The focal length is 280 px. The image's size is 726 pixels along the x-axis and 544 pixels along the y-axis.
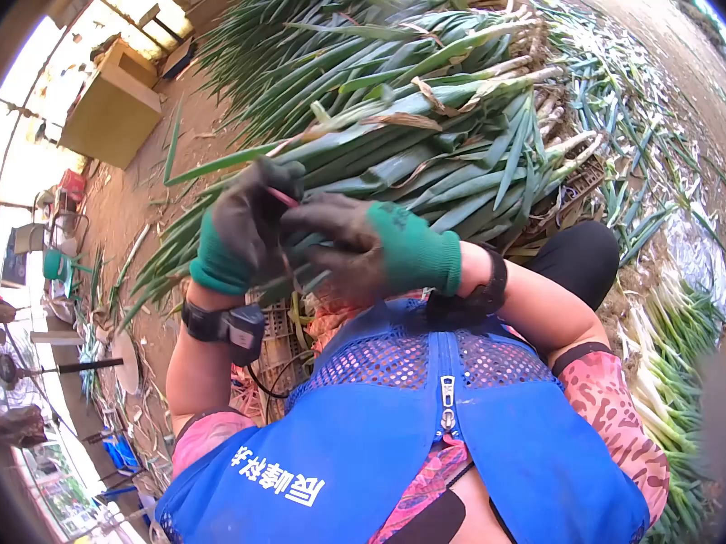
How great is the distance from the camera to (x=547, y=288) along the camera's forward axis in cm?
24.1

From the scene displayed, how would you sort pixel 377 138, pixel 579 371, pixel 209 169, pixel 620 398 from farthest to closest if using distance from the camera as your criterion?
pixel 377 138, pixel 209 169, pixel 579 371, pixel 620 398

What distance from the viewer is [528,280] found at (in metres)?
0.245

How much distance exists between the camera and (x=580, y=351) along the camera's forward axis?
213mm

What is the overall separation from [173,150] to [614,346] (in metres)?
1.095

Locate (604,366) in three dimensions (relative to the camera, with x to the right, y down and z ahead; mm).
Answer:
(233, 91, 182)

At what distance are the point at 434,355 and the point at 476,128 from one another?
0.419 meters

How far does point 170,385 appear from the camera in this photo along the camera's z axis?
256 millimetres

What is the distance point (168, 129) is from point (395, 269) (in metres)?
1.739

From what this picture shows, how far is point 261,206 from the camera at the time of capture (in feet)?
0.987

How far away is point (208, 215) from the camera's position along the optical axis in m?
0.236

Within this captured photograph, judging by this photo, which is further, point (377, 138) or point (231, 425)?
point (377, 138)

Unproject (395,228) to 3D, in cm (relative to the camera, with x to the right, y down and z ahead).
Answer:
(2.8, -3.7, 23.5)

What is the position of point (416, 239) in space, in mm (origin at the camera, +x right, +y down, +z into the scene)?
(46, -29, 237)

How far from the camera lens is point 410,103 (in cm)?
33.5

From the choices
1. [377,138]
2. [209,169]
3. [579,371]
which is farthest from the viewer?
[377,138]

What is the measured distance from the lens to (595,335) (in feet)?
0.729

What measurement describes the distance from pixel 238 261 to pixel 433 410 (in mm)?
214

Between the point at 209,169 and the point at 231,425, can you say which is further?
the point at 209,169

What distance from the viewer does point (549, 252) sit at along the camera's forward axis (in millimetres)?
447

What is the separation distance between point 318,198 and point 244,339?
16.1cm

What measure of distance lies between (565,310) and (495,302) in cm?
8.4
